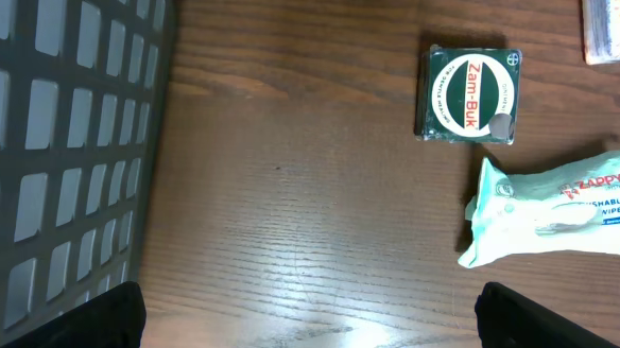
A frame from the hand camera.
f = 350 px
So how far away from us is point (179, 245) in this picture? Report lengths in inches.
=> Its depth is about 11.1 inches.
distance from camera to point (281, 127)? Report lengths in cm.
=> 26.8 centimeters.
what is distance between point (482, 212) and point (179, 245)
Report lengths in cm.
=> 23.2 centimeters or so.
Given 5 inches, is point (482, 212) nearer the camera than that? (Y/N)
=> N.
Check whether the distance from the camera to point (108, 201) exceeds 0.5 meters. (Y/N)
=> N.
